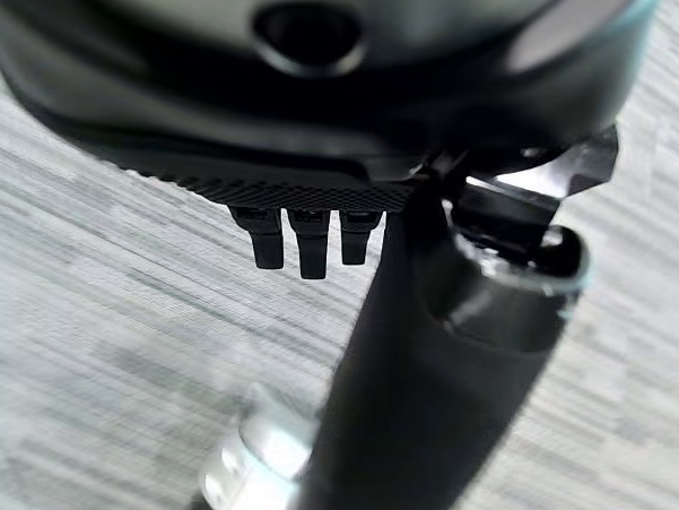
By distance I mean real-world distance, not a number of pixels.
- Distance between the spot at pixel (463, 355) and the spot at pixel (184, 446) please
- 23.4 inches.
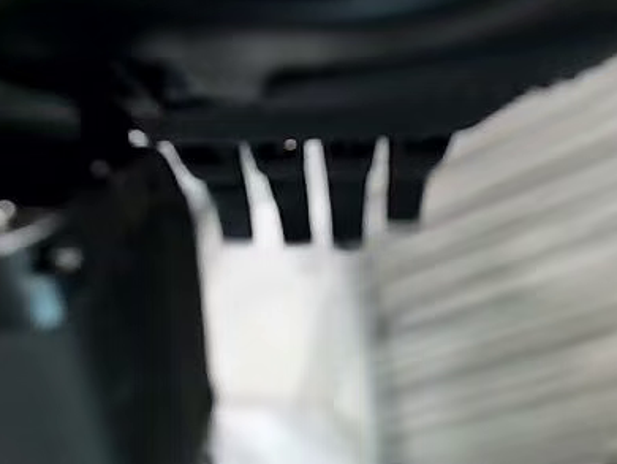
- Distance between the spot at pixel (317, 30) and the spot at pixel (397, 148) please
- 2.6 inches.
